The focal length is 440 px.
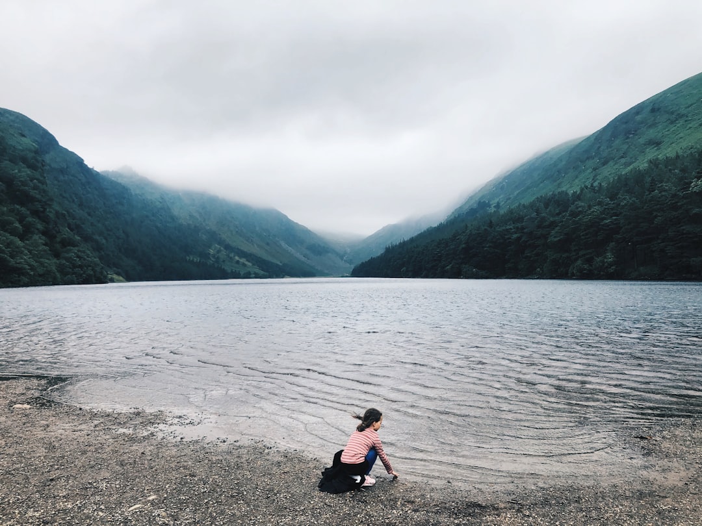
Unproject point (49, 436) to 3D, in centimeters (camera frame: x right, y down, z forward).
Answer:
(-1091, 627, 1596)

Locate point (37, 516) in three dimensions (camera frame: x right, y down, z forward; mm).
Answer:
(-7028, 5688, 9875)

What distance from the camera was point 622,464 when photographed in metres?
13.0

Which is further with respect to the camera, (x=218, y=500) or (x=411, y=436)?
(x=411, y=436)

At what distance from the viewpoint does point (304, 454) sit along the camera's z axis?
47.1 feet

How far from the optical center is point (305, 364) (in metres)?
29.2

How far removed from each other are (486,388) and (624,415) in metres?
6.18

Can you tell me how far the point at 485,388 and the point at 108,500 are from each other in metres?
16.9

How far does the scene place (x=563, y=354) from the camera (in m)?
30.1

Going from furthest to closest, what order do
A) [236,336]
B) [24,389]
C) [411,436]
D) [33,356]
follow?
[236,336] > [33,356] > [24,389] > [411,436]

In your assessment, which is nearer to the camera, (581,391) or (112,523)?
(112,523)

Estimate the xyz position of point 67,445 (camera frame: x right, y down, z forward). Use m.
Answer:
(-9.62, 6.18, 14.94)

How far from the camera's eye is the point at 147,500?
35.3 ft

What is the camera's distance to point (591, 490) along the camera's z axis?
11297 mm

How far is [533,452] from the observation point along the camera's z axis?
46.0ft

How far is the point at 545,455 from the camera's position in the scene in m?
13.8

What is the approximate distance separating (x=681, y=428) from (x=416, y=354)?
58.0 feet

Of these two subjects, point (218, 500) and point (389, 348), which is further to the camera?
point (389, 348)

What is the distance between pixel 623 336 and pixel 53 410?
130 ft

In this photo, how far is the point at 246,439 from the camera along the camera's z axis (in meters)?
15.7

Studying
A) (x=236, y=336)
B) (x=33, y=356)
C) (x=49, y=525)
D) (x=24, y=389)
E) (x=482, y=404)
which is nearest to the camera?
(x=49, y=525)

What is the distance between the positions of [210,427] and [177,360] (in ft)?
53.3

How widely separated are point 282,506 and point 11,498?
6769mm
